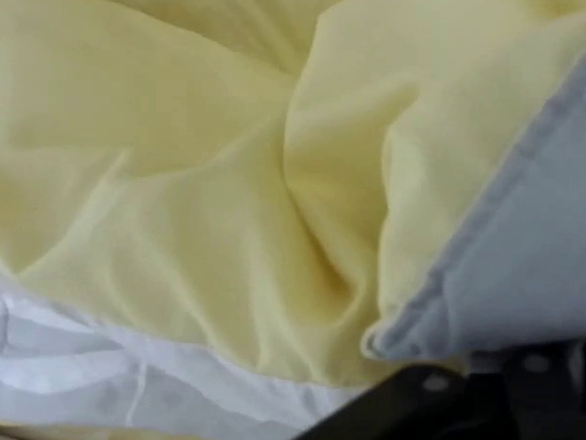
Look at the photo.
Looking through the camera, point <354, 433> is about 10 centimetres away.
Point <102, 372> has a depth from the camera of 73 centimetres.
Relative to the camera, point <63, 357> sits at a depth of 73 centimetres.
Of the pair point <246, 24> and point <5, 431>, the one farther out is point <5, 431>.
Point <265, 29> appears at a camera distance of 42 centimetres.
